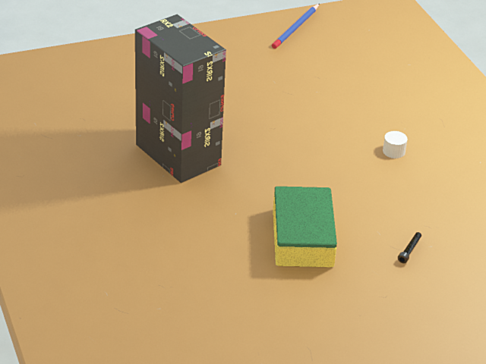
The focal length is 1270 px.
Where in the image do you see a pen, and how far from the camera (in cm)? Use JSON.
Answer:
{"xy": [295, 26], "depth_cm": 180.6}

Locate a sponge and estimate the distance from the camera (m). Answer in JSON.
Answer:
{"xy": [304, 227], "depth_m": 1.419}

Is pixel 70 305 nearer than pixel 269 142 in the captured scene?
Yes

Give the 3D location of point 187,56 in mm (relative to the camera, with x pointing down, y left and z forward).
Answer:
(-142, 62, 1437)

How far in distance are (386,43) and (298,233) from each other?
48.4 centimetres

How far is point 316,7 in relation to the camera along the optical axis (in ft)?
6.084

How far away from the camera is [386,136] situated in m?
1.584

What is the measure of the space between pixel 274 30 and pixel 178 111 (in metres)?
0.387

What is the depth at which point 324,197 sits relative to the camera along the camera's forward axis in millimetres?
1462

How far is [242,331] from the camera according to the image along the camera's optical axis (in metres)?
1.336

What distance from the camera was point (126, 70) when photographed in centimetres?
171.4

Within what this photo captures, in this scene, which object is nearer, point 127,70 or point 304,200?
point 304,200

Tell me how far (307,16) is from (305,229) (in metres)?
0.509

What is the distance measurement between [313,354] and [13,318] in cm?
31.8

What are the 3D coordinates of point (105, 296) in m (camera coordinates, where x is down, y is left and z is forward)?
(0.123, 0.149, 1.369)

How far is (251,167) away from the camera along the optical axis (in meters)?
1.558

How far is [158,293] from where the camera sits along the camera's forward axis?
1.377 meters

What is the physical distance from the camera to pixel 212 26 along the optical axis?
1.811 m

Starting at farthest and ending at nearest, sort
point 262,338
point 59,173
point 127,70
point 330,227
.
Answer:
point 127,70 → point 59,173 → point 330,227 → point 262,338
